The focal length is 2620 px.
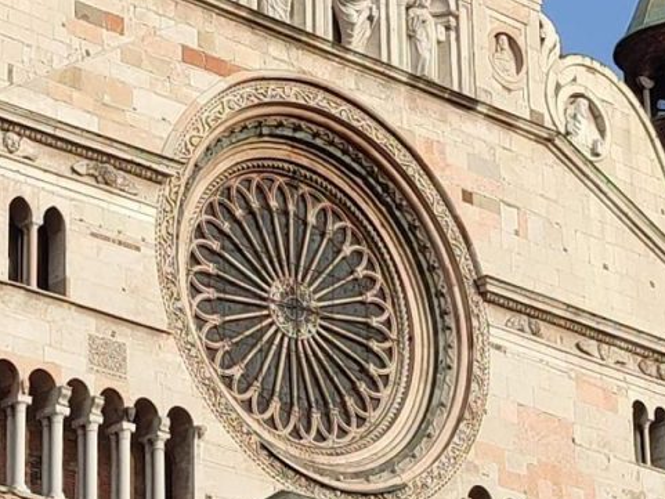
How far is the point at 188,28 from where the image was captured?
33.2m

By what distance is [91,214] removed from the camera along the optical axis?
3091 cm

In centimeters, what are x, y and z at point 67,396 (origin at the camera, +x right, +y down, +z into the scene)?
(-303, 167, 2980)

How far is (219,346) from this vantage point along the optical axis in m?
32.5

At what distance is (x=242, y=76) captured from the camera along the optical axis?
3358 centimetres

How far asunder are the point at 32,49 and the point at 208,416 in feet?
16.0

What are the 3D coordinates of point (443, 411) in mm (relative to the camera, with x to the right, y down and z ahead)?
(1448, 2119, 34413)

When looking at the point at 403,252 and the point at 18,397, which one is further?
the point at 403,252

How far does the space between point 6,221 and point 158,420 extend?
9.83 ft

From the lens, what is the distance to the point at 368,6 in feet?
119

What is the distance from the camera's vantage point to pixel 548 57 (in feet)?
127

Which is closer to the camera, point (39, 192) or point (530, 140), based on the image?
point (39, 192)

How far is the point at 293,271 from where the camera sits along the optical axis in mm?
33916

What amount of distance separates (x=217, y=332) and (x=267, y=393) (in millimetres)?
1023

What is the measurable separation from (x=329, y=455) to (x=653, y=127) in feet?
32.5

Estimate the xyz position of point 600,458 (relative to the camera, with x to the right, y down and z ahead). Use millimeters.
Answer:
(3683, 2870, 36189)

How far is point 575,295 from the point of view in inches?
1464

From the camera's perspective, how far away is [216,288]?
108 ft

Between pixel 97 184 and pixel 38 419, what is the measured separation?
307 centimetres

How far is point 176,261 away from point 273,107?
10.3 ft
